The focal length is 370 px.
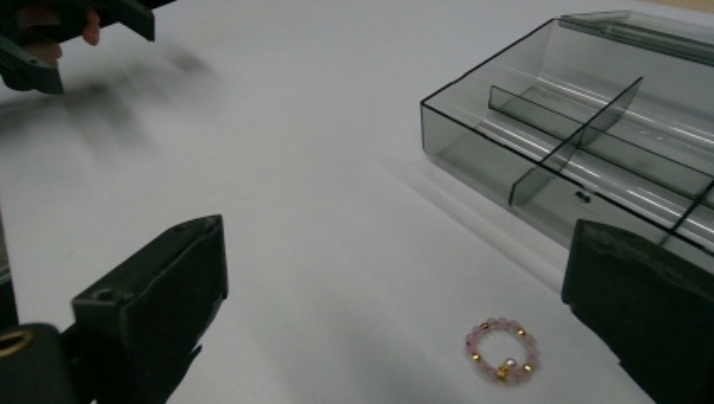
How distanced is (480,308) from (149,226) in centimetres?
20.0

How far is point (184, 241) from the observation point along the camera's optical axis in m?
0.07

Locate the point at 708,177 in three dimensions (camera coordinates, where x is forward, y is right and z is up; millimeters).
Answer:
(167, 161, 11)

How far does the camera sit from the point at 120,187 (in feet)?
0.85

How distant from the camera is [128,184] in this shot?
260mm

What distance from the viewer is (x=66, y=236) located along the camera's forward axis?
236mm

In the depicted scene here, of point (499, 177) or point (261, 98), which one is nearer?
point (499, 177)

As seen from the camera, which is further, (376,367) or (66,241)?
(66,241)

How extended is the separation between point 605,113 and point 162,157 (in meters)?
0.29

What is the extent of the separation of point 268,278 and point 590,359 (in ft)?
0.48

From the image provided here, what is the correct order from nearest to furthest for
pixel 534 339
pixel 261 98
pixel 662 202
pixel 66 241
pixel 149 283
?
pixel 149 283 < pixel 534 339 < pixel 662 202 < pixel 66 241 < pixel 261 98

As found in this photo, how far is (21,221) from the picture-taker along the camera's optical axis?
9.96 inches

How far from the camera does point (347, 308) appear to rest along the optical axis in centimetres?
17.3

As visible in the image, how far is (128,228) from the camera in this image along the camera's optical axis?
232 mm

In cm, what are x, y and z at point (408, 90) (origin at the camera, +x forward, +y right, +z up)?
(28.0, 4.0, 8.5)

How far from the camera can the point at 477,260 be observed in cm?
17.8

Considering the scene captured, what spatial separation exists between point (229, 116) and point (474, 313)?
0.24 m

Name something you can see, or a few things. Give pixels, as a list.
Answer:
- clear compartment box [591, 137]
- small pink beaded ring [504, 352]
